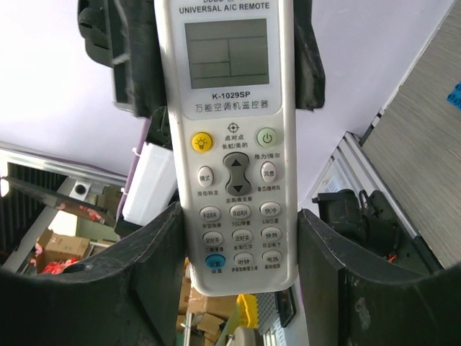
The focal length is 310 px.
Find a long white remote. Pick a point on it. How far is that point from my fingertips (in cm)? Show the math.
Where the fingertips would meet: pixel (243, 209), depth ≈ 14.9 cm
Long white remote: pixel (226, 37), depth ≈ 11.5 cm
Ahead = object depth − fingertip depth = 11.5 − 14.9 = -3.4 cm
Right of the fingertips ≈ -0.6 cm
Down from the fingertips ≈ -6.7 cm
Straight-line distance = √(ahead² + right² + down²) = √((-3.4)² + (-0.6)² + (-6.7)²) = 7.5 cm
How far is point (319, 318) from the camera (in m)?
0.104
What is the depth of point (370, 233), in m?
0.479
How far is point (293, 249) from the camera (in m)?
0.140
